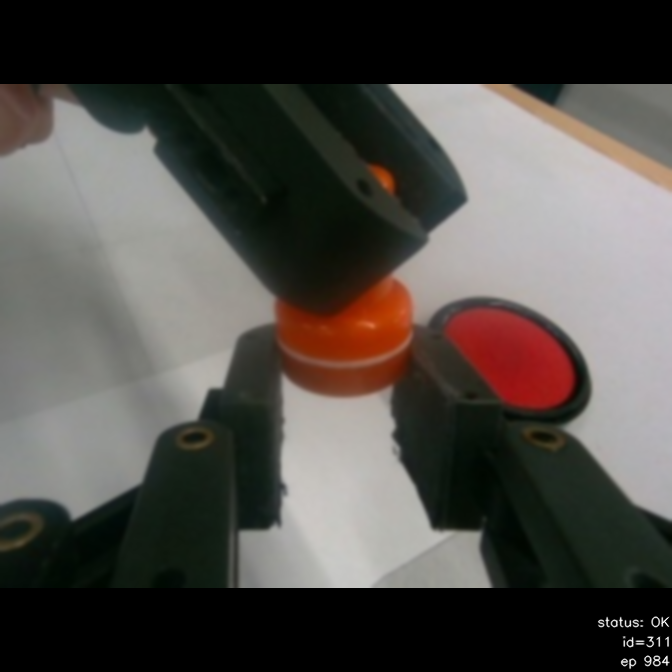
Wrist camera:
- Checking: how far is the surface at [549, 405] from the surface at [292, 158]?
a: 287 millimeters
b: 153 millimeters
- b
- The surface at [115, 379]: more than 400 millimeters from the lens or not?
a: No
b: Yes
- a
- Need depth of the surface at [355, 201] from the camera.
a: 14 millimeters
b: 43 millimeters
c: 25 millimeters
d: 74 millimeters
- d
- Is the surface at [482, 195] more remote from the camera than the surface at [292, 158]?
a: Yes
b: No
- a
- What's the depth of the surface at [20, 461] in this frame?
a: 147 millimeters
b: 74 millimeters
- a
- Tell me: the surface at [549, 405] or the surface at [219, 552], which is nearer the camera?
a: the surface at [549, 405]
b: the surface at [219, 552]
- b
